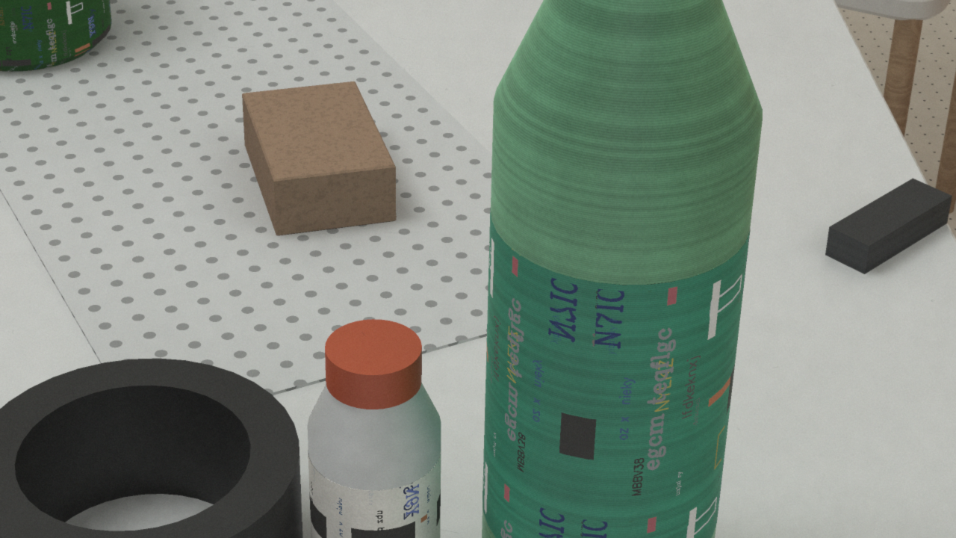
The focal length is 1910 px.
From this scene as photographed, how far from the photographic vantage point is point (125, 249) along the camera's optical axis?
814 millimetres

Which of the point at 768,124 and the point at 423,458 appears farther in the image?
the point at 768,124

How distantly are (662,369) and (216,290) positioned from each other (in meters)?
0.293

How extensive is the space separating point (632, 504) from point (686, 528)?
0.025 m

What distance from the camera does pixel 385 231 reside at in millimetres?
830

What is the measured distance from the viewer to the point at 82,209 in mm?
840

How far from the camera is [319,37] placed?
3.243 ft

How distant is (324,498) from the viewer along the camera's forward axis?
0.603 m

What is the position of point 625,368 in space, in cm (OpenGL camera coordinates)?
(4.2, -2.8, -54.2)

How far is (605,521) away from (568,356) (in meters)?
0.060

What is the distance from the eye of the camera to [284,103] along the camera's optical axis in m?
0.867

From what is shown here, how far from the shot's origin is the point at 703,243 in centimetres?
52.6

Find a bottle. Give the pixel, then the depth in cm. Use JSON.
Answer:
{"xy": [374, 438], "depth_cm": 58.6}

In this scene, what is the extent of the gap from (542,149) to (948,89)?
7.695 ft

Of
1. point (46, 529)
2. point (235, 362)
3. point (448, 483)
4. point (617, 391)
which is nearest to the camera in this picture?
point (617, 391)

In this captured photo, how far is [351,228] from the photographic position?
83.1 cm

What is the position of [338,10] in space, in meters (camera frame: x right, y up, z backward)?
(-0.074, 0.138, -1.017)

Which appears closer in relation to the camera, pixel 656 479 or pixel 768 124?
pixel 656 479
